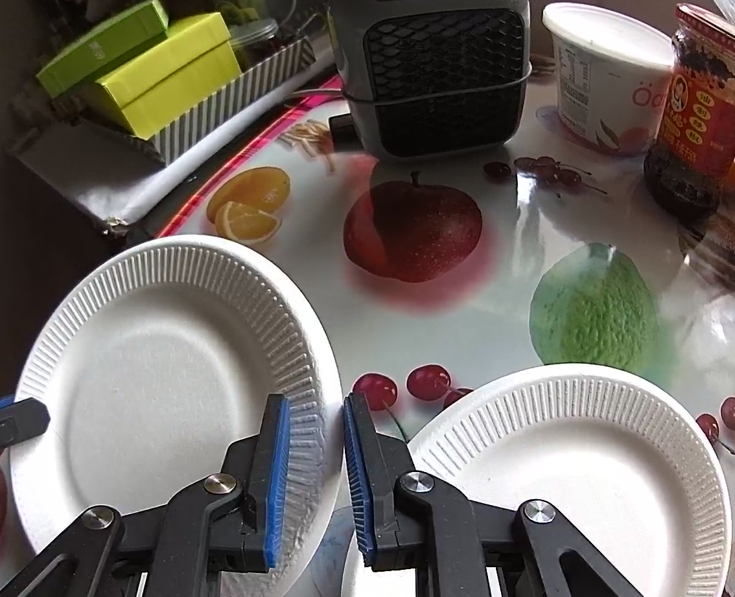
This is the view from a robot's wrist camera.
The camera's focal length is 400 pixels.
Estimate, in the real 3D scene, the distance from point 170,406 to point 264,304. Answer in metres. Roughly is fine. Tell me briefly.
They're about 0.06 meters apart.
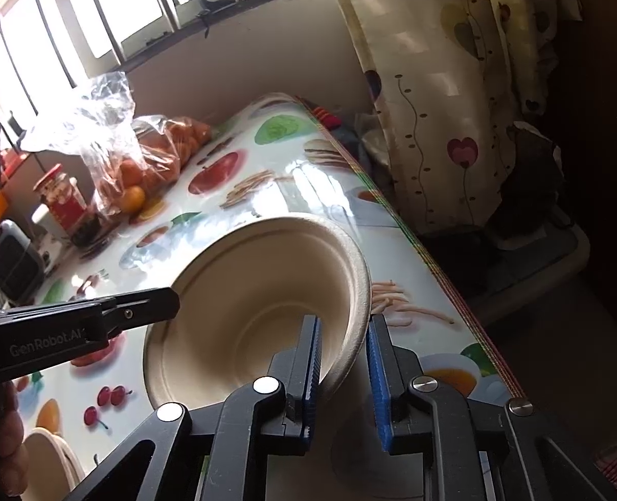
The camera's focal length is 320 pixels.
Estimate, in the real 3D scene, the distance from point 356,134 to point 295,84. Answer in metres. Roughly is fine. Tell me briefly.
They're about 0.16 meters apart.
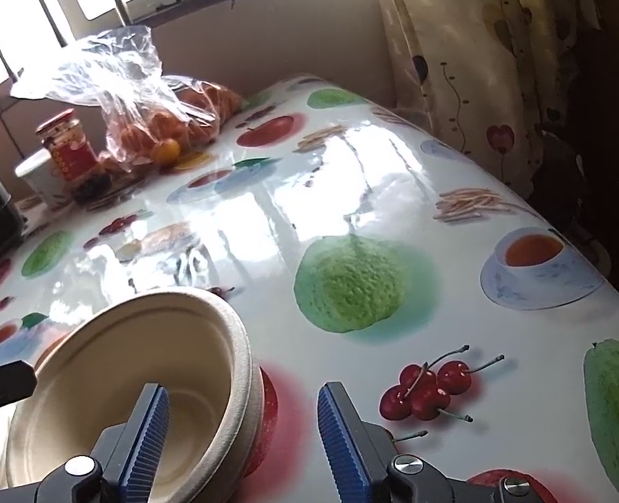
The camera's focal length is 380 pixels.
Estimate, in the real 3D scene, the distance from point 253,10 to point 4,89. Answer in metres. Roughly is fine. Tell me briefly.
They're about 0.55 meters apart.
